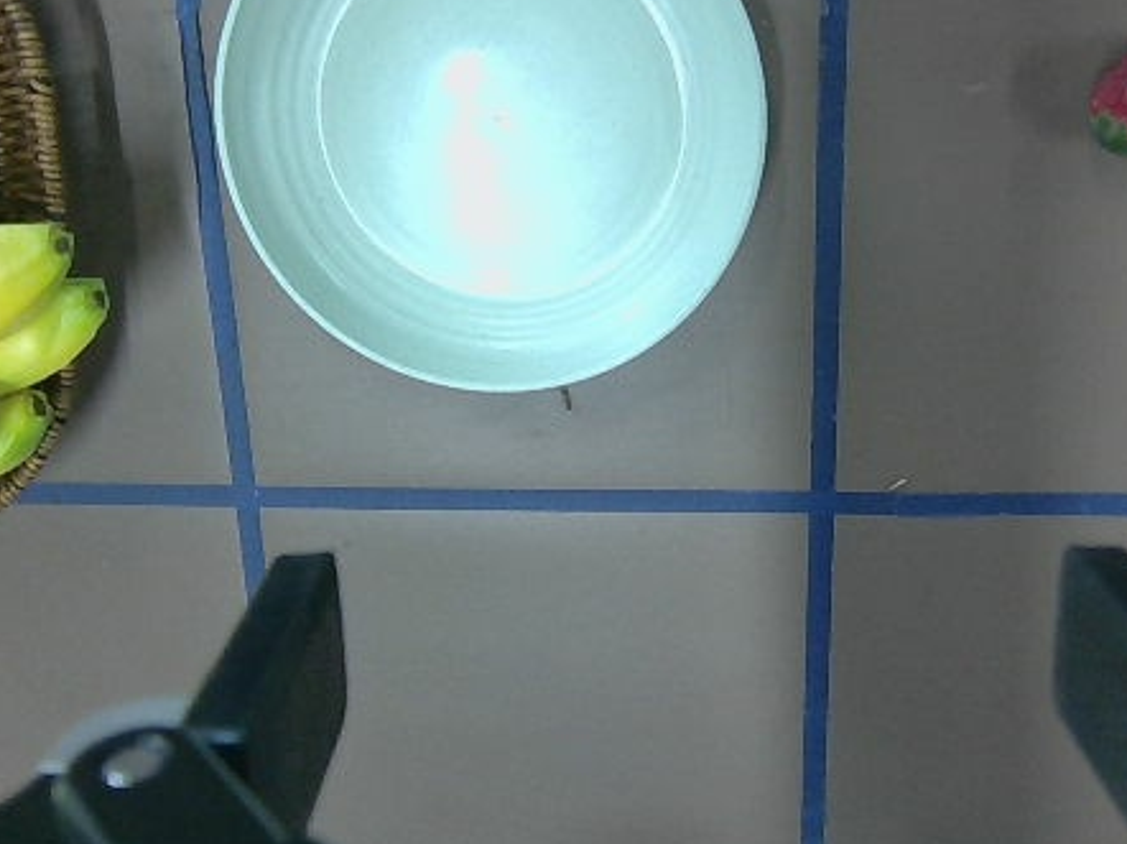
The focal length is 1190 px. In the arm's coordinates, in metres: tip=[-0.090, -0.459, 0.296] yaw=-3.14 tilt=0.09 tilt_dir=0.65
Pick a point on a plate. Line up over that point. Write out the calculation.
Plate: pixel (493, 93)
Going straight down, the gripper lands at: (714, 190)
Gap right in the picture ≈ -0.081 m
Gap up in the picture ≈ 0.035 m
Picture right, in the arm's axes = (cos(yaw), sin(yaw)) = (cos(-3.14), sin(-3.14)) = (-1.000, -0.002)
Picture up, in the arm's axes = (-sin(yaw), cos(yaw)) = (0.002, -1.000)
Move = gap right * picture right + gap up * picture up = -0.081 * (-1.000, -0.002) + 0.035 * (0.002, -1.000) = (0.081, -0.035) m
New position = tip + move = (-0.090, -0.459) + (0.081, -0.035) = (-0.009, -0.494) m
Distance to move = sqrt(0.081^2 + (-0.035)^2) = 0.088 m
Lined up already (within 0.02 m)? 0.088 >= 0.02, so no
